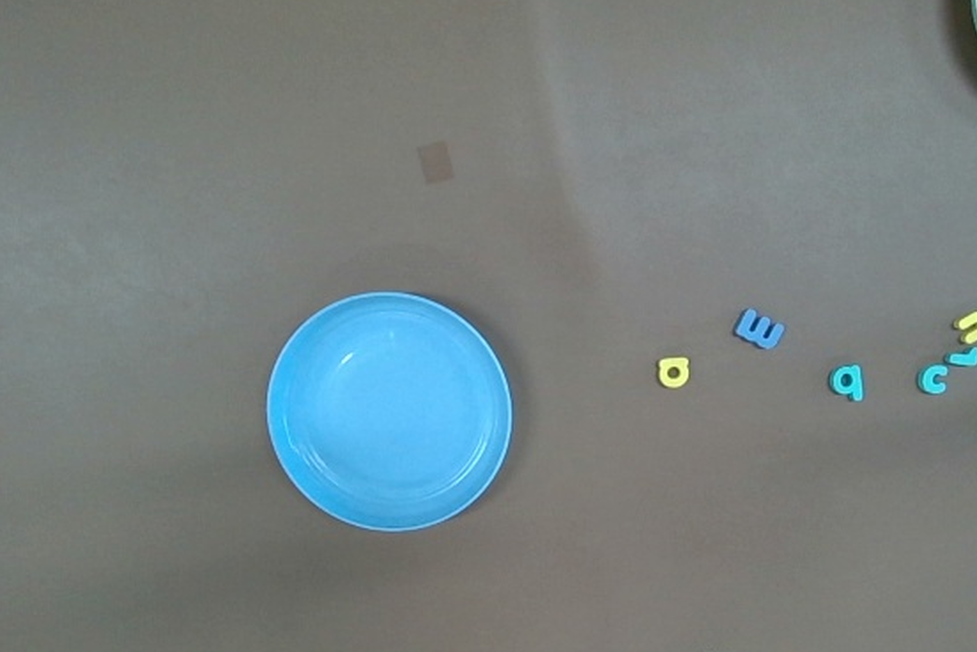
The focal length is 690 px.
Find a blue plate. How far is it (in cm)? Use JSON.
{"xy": [388, 388], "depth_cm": 57.4}
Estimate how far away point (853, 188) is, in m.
0.56
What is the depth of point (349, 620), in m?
0.62
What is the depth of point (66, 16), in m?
0.52
